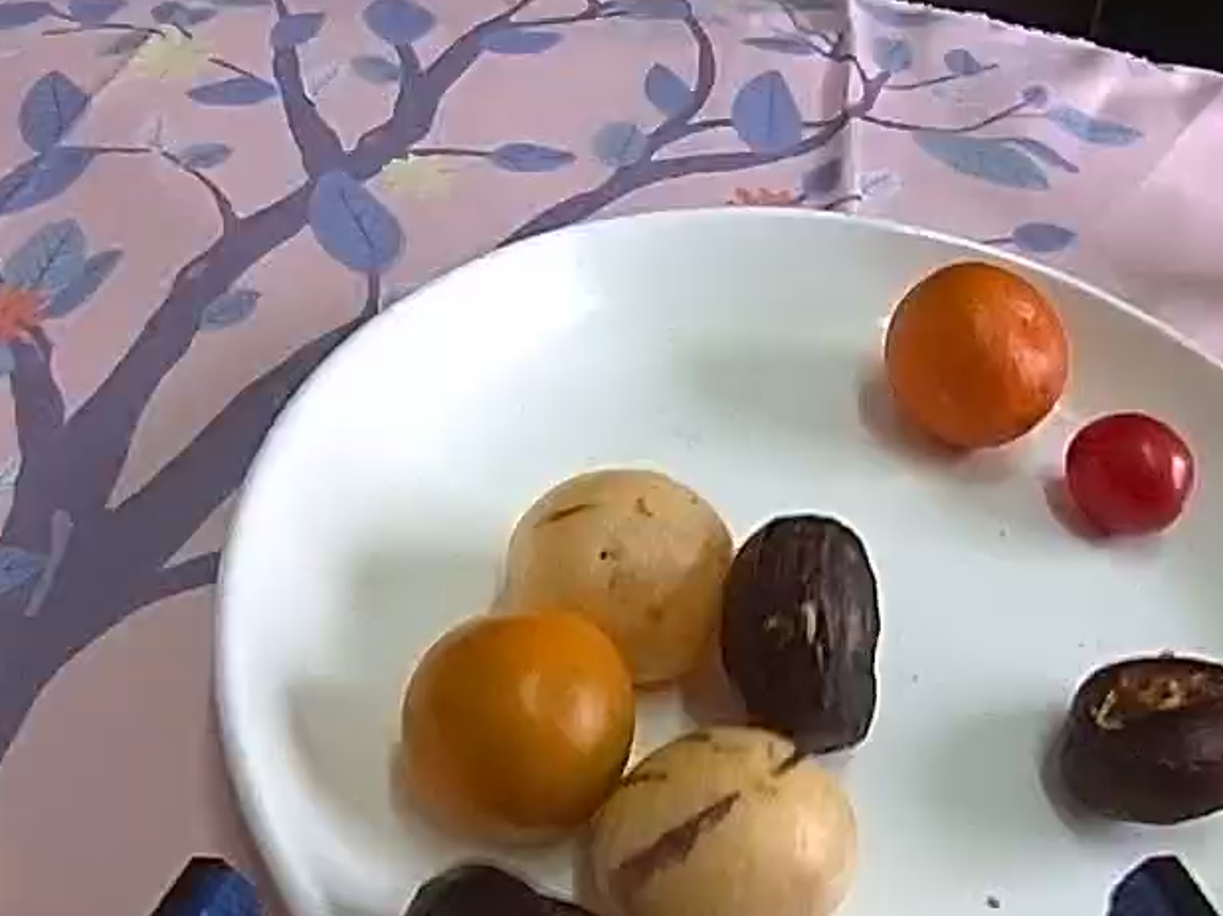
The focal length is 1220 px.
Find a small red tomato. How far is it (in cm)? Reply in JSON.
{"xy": [1127, 473], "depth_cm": 26.9}
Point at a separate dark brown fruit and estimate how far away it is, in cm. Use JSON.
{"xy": [1164, 740], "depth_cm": 21.3}
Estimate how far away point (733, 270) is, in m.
0.302
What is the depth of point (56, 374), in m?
0.272
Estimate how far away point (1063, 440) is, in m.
0.300
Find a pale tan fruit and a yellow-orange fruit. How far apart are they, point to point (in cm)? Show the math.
Pale tan fruit: at (725, 847), depth ≈ 17.5 cm
Yellow-orange fruit: at (515, 719), depth ≈ 18.4 cm
Difference across the image ≈ 3.6 cm
Depth difference = 18.4 − 17.5 = 0.9 cm
Straight-line distance = √(difference across the image² + depth difference²) = √(3.6² + 0.9²) = 3.7 cm
